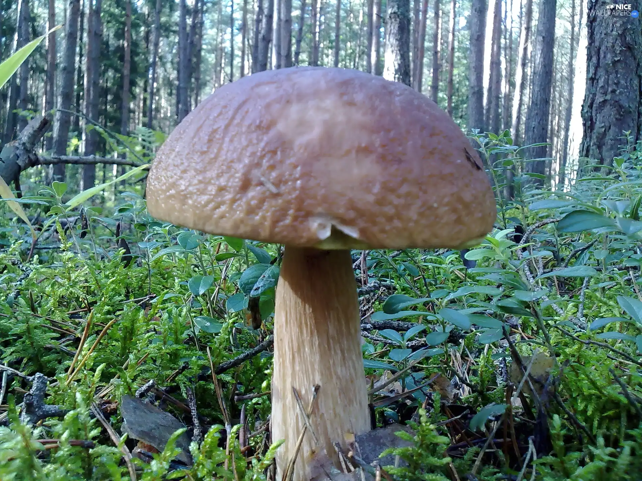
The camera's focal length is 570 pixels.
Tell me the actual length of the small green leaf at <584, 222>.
2.1 centimetres
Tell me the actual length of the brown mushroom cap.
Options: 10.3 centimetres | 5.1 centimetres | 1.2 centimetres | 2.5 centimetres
10.3 centimetres
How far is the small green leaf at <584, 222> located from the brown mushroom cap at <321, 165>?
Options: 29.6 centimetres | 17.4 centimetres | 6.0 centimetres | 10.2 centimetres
10.2 centimetres
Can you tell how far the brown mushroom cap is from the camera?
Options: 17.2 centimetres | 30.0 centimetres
17.2 centimetres
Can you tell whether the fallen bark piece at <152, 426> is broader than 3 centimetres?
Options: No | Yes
No
